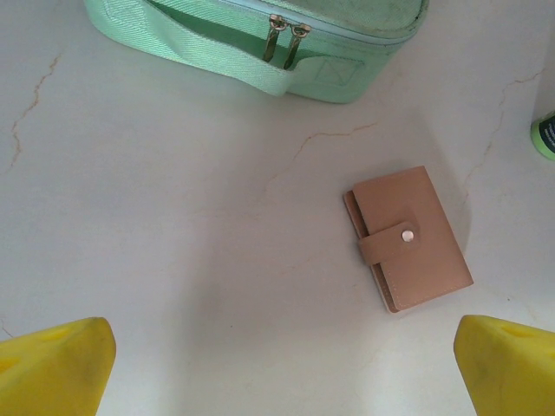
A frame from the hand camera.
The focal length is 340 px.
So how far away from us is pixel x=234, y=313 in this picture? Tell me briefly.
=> The depth is 9.6 in.
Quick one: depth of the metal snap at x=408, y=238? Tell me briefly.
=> 10.3 in, roughly.
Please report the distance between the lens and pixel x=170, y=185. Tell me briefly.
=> It's about 10.2 in away.
